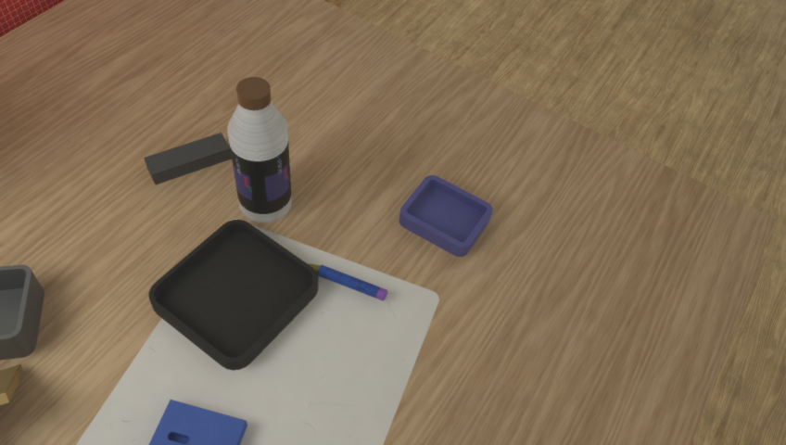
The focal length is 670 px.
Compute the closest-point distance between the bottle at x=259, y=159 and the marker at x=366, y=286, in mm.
65

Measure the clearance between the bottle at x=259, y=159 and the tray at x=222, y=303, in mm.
14

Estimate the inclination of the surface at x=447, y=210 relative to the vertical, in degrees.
90

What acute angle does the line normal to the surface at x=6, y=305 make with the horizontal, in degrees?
90

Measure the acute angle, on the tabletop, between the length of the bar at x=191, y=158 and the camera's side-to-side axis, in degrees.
30

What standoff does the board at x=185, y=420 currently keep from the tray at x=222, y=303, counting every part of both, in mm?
44

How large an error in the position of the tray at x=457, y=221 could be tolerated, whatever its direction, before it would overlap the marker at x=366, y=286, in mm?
80

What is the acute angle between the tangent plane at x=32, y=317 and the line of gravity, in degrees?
0

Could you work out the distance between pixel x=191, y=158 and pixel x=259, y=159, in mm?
138

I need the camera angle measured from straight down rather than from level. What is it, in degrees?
37

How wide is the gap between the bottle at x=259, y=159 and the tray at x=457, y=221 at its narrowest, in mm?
118

